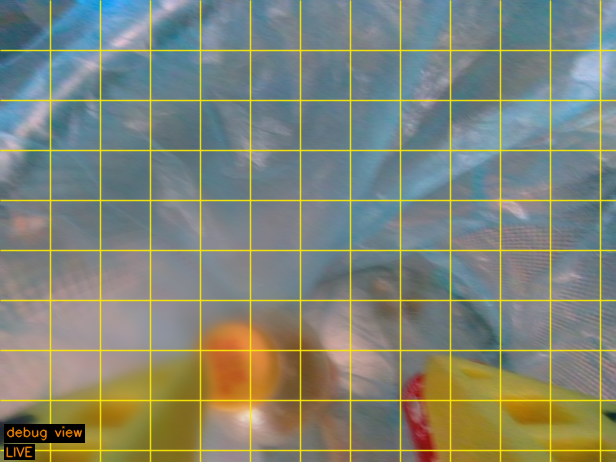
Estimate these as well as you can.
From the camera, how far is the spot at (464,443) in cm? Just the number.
7.1
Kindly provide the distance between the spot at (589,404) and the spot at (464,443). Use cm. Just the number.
2.3
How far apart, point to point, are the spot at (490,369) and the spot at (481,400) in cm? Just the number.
1.6
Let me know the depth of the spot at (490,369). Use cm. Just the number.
8.0
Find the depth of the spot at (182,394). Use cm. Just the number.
7.7
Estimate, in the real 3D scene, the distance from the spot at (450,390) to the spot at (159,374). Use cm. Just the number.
6.1
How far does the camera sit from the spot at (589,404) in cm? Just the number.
6.5
